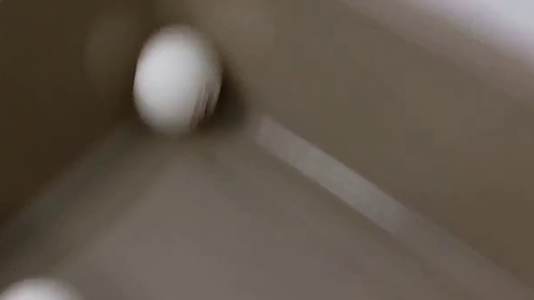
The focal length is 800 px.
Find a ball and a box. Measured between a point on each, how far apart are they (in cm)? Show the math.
Ball: pixel (180, 64), depth ≈ 34.0 cm
Box: pixel (345, 250), depth ≈ 31.2 cm
Difference across the image ≈ 10.3 cm
Depth difference = 34.0 − 31.2 = 2.8 cm
Straight-line distance = √(difference across the image² + depth difference²) = √(10.3² + 2.8²) = 10.7 cm
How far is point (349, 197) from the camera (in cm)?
32.6
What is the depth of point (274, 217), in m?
0.323
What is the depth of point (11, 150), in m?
0.328
